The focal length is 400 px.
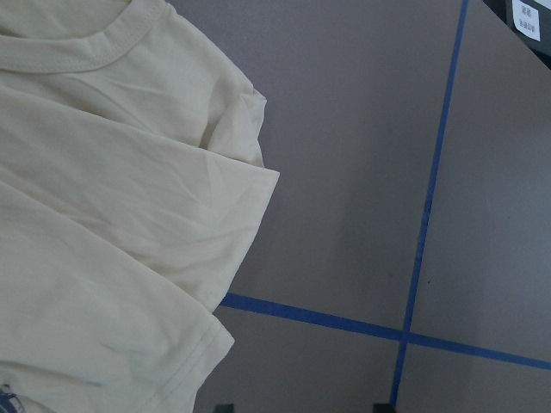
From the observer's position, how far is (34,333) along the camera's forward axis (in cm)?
21.9

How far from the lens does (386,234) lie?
14.77 inches

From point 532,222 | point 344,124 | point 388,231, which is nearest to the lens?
point 344,124

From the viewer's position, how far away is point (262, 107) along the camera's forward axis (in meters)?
0.29

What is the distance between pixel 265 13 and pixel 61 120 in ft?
0.57

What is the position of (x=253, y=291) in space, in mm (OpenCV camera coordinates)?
(-17, 61, 297)

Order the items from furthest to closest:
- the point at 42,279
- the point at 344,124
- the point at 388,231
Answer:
the point at 388,231, the point at 344,124, the point at 42,279

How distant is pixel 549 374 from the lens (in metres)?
0.54

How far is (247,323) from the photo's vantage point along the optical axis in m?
0.29

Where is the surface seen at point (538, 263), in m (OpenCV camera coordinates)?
(0.346, 0.072, 0.526)

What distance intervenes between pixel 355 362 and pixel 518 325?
0.28 meters

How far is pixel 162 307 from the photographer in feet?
0.78

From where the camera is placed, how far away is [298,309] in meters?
0.32

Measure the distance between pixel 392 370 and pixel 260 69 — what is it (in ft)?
0.95

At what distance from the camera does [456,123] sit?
441 millimetres

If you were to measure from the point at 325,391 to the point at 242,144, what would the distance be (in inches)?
8.29

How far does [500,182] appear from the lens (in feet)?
1.59

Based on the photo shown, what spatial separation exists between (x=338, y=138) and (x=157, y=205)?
6.71 inches

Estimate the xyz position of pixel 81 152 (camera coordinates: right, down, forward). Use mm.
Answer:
(-114, -33, 234)

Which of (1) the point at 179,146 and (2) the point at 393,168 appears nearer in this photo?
(1) the point at 179,146

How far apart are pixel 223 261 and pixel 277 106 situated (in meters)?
0.13

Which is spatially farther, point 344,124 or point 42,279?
point 344,124

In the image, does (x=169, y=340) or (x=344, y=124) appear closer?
(x=169, y=340)
